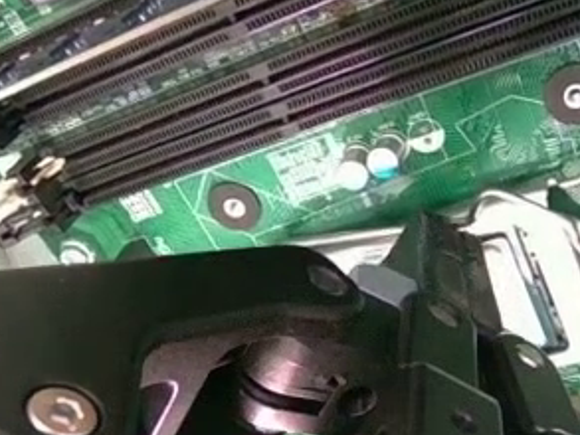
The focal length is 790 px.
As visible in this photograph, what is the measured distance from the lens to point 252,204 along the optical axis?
0.17 meters

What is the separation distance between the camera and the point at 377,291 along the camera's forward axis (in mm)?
124

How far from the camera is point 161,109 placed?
0.533 ft

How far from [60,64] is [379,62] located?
0.06 m

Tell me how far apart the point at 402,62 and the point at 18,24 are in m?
0.08

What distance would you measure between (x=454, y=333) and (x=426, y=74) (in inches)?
2.06

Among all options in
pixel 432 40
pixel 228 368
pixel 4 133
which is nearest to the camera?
pixel 228 368

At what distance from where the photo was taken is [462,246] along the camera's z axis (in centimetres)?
14.8

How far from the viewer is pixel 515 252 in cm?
16.1

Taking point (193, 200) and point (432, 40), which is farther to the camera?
point (193, 200)

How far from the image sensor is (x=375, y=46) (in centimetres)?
14.4

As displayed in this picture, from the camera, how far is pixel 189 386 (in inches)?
4.07

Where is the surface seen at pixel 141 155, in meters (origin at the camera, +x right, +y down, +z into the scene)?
(-0.030, -0.013, 0.169)

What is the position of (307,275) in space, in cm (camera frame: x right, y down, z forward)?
(0.3, 0.8, 11.2)

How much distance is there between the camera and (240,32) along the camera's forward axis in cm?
14.8

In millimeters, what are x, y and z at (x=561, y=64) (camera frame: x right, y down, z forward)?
(50, -28, 143)

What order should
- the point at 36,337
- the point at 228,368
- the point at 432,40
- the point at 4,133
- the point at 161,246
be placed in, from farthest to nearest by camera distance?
1. the point at 161,246
2. the point at 4,133
3. the point at 432,40
4. the point at 228,368
5. the point at 36,337

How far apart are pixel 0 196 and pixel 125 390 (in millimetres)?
99

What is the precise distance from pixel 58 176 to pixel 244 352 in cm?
8.2

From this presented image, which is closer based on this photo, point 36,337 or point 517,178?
point 36,337

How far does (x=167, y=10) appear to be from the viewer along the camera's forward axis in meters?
0.12

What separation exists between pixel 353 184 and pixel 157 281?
72 mm
